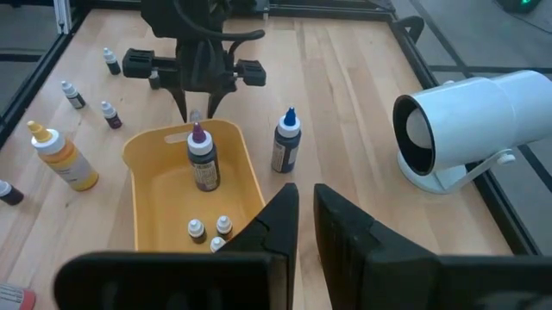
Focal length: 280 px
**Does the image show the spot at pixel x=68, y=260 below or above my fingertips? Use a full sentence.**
The spot at pixel x=68, y=260 appears below the fingertips in the image.

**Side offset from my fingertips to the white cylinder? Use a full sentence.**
Relative to the jaws, the side-to-side position of the white cylinder is 21.8 cm right.

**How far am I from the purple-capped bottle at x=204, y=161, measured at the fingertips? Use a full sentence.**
The purple-capped bottle at x=204, y=161 sits 24.4 cm from the gripper's fingertips.

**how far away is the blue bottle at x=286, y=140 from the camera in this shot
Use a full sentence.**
The distance between the lens and the blue bottle at x=286, y=140 is 36.0 cm.

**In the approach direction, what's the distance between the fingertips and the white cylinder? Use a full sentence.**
The axial distance from the jaws to the white cylinder is 21.0 cm.

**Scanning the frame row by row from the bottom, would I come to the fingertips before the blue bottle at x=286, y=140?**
Yes.

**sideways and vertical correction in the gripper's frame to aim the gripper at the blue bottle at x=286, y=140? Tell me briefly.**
Go 0.4 cm right and 5.5 cm down.

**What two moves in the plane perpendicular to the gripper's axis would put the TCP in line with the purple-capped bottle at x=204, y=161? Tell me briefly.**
It's 9.4 cm left and 7.0 cm down.

